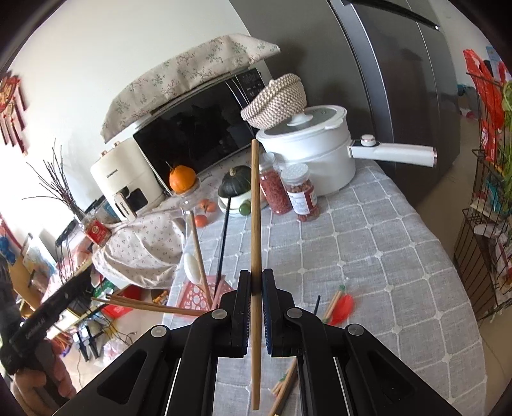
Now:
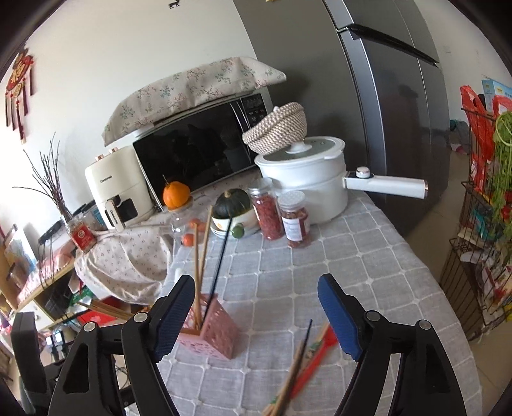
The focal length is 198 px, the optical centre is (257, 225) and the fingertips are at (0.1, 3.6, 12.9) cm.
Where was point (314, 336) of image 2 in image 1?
[322, 313]
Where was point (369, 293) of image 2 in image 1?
[377, 268]
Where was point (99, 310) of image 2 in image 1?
[113, 302]
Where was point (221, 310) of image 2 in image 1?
[229, 290]
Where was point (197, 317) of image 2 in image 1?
[207, 298]
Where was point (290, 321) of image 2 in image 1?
[299, 297]
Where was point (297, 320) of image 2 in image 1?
[306, 296]
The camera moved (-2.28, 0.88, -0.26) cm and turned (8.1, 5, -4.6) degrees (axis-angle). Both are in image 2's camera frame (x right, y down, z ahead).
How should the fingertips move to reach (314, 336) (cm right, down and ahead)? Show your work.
In image 1: (322, 313)
Lens distortion: too large to triangulate
Depth by eye ≈ 26.0 cm
Right of the camera ≈ 8.8 cm
Down from the camera ≈ 17.2 cm
From the fingertips = (right, down, depth) − fingertips = (8.8, 17.2, 26.0) − (0.1, 3.6, 12.9) = (8.7, 13.6, 13.1) cm
If I closed now, would that point be between the fingertips? no
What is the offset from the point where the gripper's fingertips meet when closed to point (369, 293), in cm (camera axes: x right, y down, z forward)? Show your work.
In image 1: (377, 268)
Lens distortion: noticeable, but triangulation still works here
Corrected for the turn = (377, 268) rotated by (-8.1, -5, 4.6) degrees = (354, 305)
Shift in x = 354 − 369 = -15 px
Pixels from centre = 354 − 257 = 97 px
Depth = (focal length × move right − pixels from centre × move ahead) ÷ shift = (198 × (-2.28) − 97 × (-0.26)) ÷ (-15) = (-451.44 − (-25.22)) ÷ (-15) = -426.22 ÷ (-15) = 28.4 cm
Right of the camera ≈ 19.1 cm
Down from the camera ≈ 11.8 cm
From the fingertips = (right, down, depth) − fingertips = (19.1, 11.8, 28.4) − (0.1, 3.6, 12.9) = (19.0, 8.2, 15.5) cm
If I closed now, would that point be between the fingertips? no
